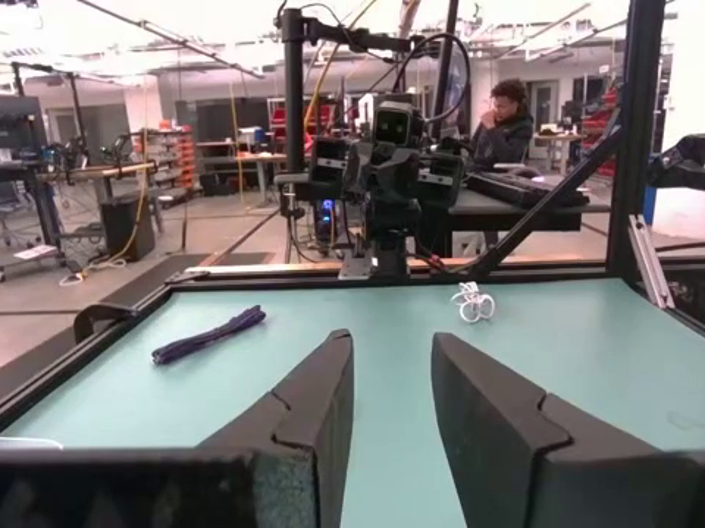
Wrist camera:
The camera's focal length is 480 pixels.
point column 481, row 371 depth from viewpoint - 8.3 centimetres
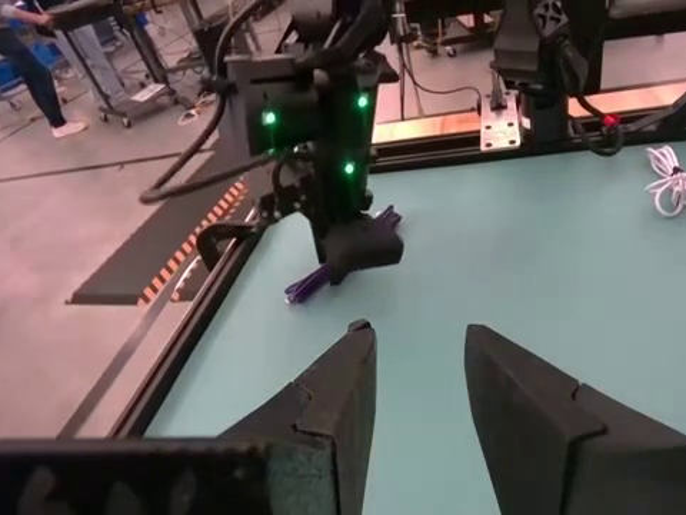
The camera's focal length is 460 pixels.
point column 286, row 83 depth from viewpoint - 34.4 centimetres
